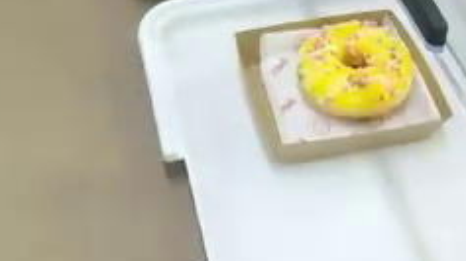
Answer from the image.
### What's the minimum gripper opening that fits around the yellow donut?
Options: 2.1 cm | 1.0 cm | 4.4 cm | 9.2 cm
9.2 cm

